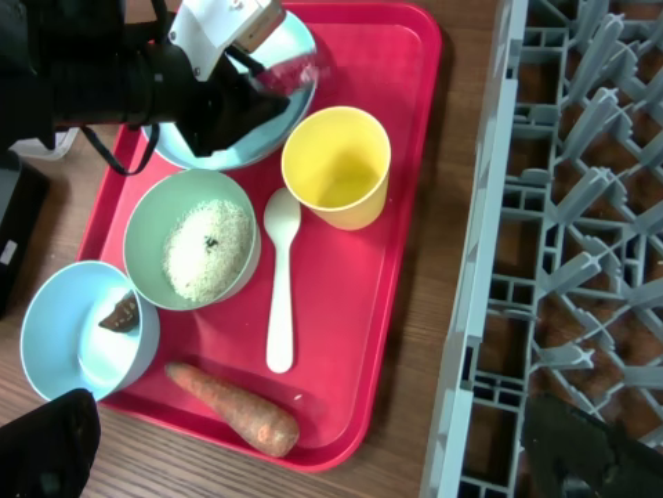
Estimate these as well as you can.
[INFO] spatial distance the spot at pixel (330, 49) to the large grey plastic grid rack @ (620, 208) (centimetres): 28.5
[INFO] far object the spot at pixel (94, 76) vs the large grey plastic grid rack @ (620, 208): large grey plastic grid rack @ (620, 208)
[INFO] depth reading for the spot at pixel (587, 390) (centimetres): 31.3
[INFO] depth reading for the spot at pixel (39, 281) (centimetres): 43.6
